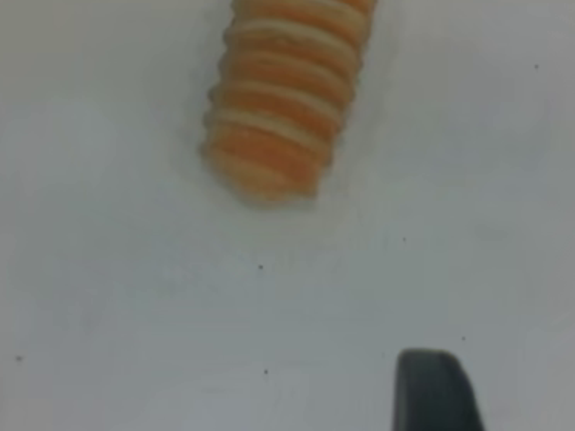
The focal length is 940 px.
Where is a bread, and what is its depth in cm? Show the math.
Pixel: (303, 6)
Opposite edges: (226, 34), (360, 68)
Size in pixels = sqrt((360 - 226)^2 + (68 - 34)^2) = 138 px
True size ≈ 6.1 cm
Distance = focal length * true size / size in pixels = 940 * 6.1 / 138 = 41.6 cm
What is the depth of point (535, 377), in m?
0.403
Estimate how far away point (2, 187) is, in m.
0.426
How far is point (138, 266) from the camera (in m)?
0.416
